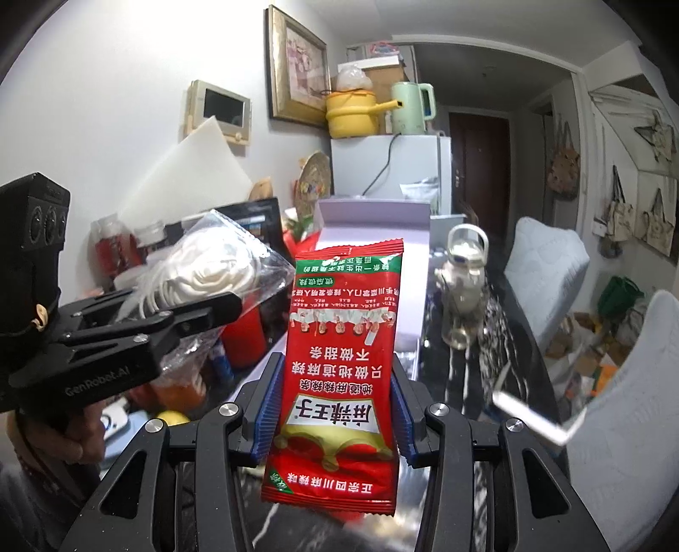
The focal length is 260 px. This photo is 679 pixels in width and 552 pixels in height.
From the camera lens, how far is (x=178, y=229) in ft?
1.383

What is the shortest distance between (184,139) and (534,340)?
2.893ft

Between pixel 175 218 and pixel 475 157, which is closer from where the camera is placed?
pixel 175 218

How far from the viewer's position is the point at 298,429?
0.319ft

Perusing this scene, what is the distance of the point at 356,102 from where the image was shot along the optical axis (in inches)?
33.41

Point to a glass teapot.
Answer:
(463,285)

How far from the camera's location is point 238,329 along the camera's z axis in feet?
1.343

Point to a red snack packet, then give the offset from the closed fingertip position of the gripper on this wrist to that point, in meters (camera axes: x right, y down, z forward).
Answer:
(344, 353), offset (0.003, -0.009, -0.020)

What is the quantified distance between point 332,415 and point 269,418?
27 millimetres

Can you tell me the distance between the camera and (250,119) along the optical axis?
61.8 centimetres

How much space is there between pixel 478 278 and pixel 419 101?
820 millimetres

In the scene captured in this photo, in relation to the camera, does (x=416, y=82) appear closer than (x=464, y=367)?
No

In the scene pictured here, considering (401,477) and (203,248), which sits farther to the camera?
(401,477)

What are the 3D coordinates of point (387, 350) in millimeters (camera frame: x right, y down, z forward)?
(22, 25, 105)

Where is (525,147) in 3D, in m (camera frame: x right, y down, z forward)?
(2.431, -1.812, 2.293)

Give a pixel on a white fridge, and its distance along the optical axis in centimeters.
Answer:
(395,170), 96.5 centimeters

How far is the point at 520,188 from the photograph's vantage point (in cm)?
264.0

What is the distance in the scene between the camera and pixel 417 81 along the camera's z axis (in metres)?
1.231

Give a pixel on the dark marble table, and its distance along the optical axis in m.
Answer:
(501, 340), 0.452 m

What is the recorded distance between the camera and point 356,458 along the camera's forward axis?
8.9 centimetres

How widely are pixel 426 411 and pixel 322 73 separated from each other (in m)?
1.324
